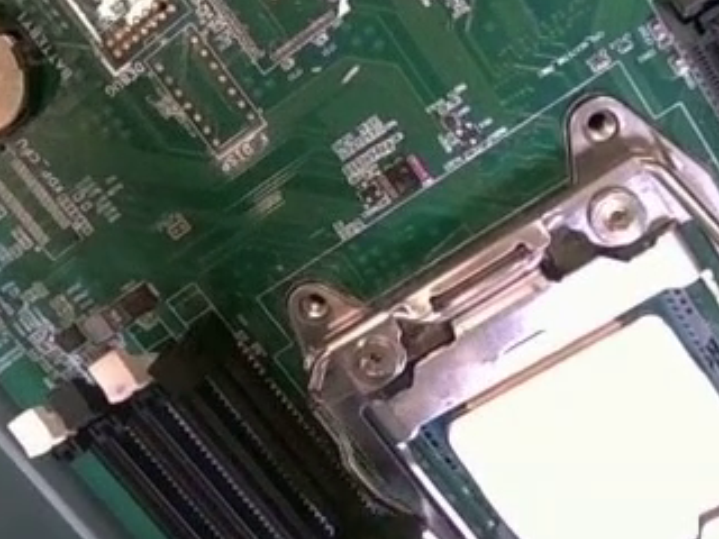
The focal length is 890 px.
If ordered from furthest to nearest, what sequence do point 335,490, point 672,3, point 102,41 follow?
point 335,490, point 102,41, point 672,3

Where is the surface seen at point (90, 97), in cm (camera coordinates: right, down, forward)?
(-4.5, -2.9, 14.6)

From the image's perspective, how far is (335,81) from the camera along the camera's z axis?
0.465ft

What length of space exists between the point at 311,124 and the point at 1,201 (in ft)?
0.190

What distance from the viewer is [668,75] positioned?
5.39 inches

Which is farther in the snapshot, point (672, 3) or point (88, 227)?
point (88, 227)

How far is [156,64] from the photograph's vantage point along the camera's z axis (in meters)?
0.143

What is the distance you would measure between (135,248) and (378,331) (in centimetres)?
4.5

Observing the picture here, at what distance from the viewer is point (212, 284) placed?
15.6 cm

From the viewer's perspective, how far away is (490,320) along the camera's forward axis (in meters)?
0.146

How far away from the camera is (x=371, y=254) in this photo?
15.2 cm

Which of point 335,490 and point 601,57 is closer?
point 601,57

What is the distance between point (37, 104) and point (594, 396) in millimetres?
105

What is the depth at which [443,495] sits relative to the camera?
0.163 m

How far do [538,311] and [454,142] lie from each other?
0.030m

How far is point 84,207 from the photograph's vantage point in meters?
0.154

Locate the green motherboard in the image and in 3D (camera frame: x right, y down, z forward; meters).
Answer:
(326,14), at (-0.005, -0.040, 0.138)

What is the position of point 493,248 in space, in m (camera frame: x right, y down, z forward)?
(0.021, -0.003, 0.145)
